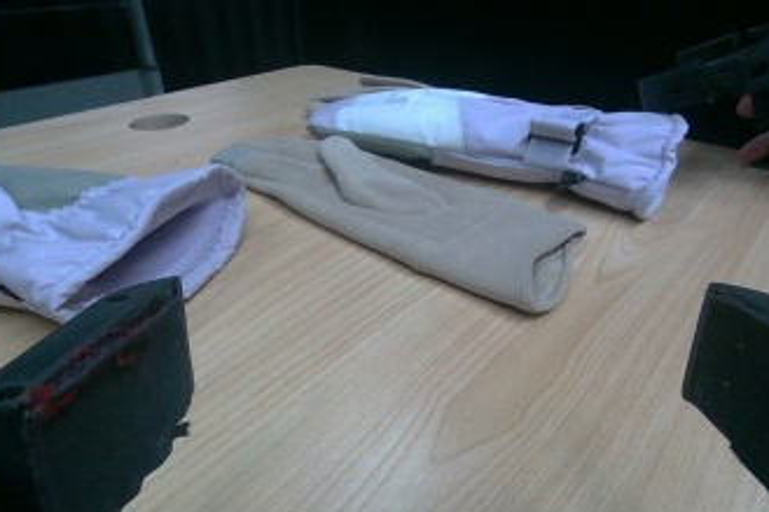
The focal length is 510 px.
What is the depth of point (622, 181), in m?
0.278
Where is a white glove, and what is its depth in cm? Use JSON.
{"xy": [592, 150], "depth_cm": 29.1}
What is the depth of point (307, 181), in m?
0.300
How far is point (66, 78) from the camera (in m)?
1.373
